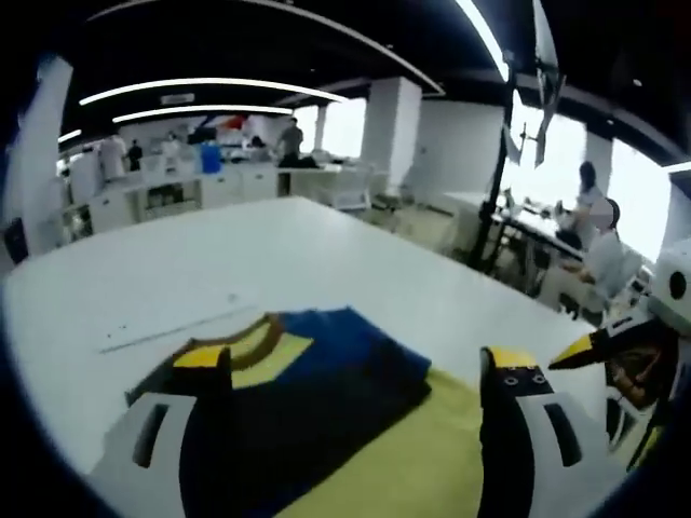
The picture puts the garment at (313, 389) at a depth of 20.4 centimeters.
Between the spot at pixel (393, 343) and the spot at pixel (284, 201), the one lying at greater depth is the spot at pixel (284, 201).
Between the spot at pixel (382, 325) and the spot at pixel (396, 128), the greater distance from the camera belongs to the spot at pixel (396, 128).
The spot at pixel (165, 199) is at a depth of 318.9 centimeters.
